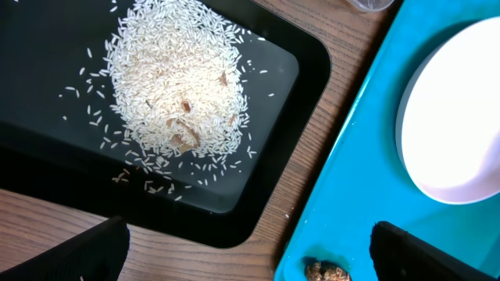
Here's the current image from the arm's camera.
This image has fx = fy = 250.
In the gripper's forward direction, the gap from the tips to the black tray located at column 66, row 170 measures 11cm.
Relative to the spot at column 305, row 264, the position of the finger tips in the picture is higher.
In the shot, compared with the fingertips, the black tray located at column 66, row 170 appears higher.
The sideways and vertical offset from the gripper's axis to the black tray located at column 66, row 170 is 15cm left and 4cm down.
